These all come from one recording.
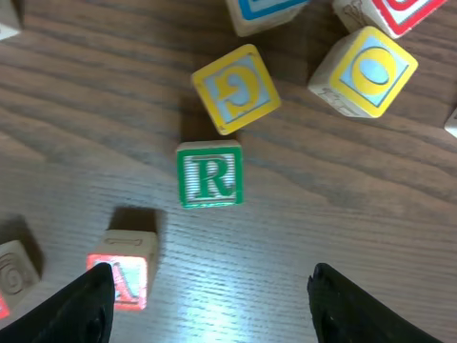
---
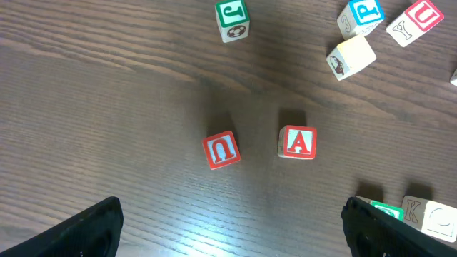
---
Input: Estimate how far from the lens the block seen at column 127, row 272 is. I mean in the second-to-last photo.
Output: around 14.8 cm
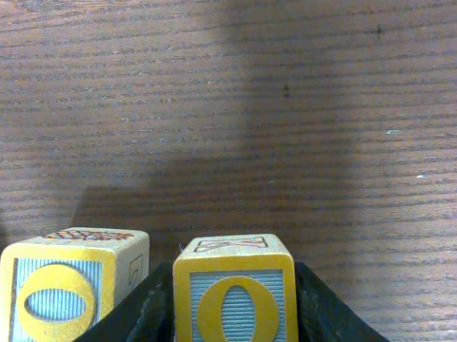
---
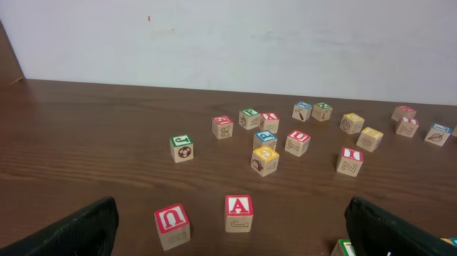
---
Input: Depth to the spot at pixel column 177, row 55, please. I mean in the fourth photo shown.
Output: around 57.7 cm
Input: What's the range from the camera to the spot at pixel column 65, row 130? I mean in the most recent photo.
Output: around 42.0 cm
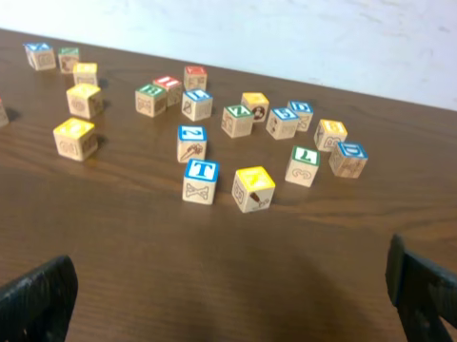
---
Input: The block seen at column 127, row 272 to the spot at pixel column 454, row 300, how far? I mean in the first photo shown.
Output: around 19.7 cm
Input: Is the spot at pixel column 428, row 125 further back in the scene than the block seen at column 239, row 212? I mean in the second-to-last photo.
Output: yes
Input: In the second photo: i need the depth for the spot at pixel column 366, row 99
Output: around 25.3 cm
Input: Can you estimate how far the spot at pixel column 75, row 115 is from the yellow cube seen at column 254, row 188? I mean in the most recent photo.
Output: around 25.3 cm
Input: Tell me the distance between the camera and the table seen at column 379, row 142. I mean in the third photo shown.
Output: around 10.5 cm
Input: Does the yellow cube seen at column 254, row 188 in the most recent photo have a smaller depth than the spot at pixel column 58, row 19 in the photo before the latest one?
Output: yes
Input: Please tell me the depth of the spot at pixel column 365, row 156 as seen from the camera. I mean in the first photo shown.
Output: around 17.6 cm
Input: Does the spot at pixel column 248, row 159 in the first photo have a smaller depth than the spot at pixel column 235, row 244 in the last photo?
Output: yes
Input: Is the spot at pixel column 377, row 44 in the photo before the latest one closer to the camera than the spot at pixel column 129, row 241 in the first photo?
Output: no
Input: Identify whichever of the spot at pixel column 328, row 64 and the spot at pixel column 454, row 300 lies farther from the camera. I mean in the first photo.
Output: the spot at pixel column 454, row 300
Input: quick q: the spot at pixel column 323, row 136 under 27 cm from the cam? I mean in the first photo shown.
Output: yes
